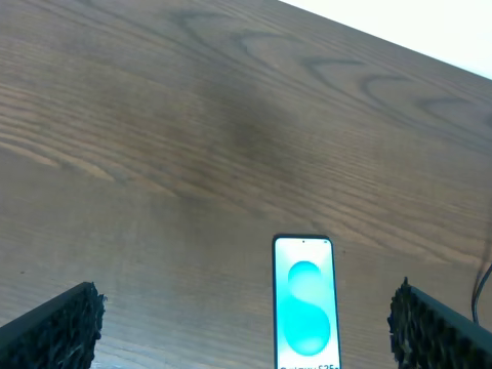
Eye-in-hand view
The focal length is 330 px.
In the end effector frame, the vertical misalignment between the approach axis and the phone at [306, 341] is 246 mm down.
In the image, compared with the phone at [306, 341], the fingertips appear higher.
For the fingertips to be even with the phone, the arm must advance 183 mm.
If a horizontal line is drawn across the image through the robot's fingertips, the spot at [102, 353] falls below it.
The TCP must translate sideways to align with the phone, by 64 mm right.
